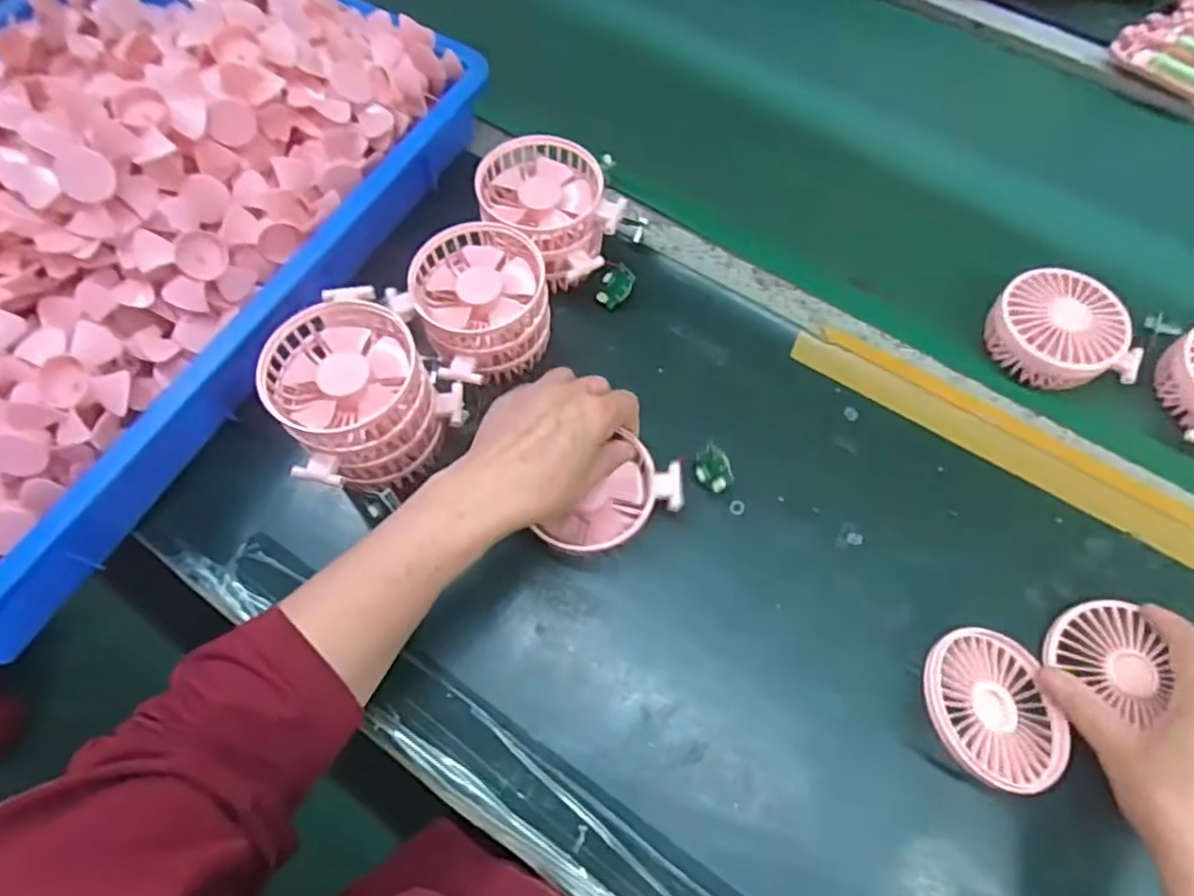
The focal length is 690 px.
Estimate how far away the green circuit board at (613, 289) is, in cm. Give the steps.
Edge pixels: (625, 265), (605, 308)
Real span ≈ 3.6 cm
Span in the image = √((625 - 605)² + (308 - 265)²) = 47 px
Distance from the camera = focal length × real span / span in the image = 690 × 3.6 / 47 = 52.9 cm
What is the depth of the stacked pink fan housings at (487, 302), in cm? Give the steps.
Edge pixels: (486, 221), (486, 382)
Real span ≈ 11.4 cm
Span in the image = 382 - 221 = 161 px
Distance from the camera = focal length × real span / span in the image = 690 × 11.4 / 161 = 48.9 cm
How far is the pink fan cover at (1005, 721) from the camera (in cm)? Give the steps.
Edge pixels: (954, 629), (1035, 795)
Real span ≈ 10.7 cm
Span in the image = √((1035 - 954)² + (795 - 629)²) = 185 px
Distance from the camera = focal length × real span / span in the image = 690 × 10.7 / 185 = 39.9 cm
